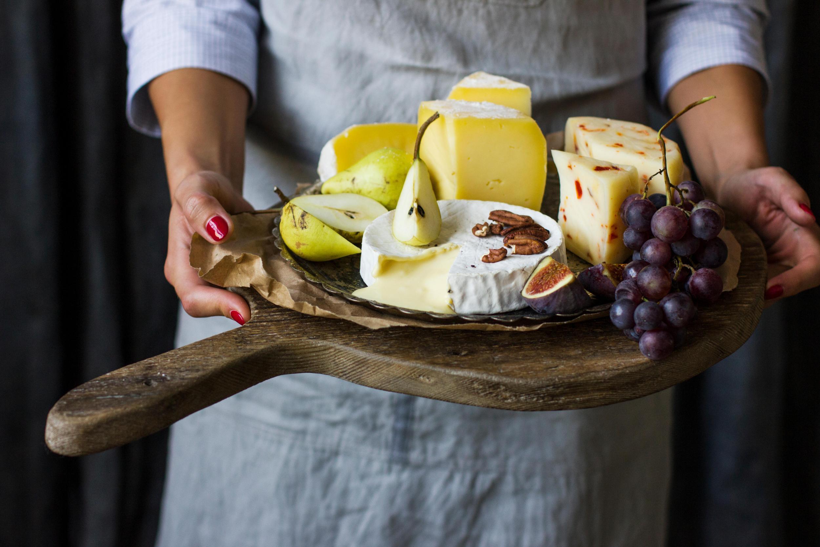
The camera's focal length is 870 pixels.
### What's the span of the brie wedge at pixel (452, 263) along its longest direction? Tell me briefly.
Around 12.6 cm, longest side.

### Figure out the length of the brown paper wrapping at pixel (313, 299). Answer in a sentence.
It comes to about 33.8 cm.

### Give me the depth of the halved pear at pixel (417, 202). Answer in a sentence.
The depth is 55.4 cm.

